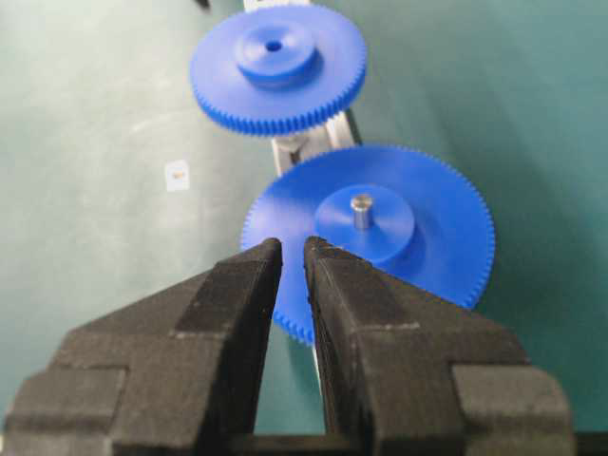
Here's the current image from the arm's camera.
| point column 167, row 235 camera depth | 451 mm |
| distance point column 557, row 65 to point column 211, row 188 | 297 mm |
| point column 176, row 53 depth beyond point column 22, row 396 | 515 mm |
| point column 428, row 158 observed depth | 394 mm |
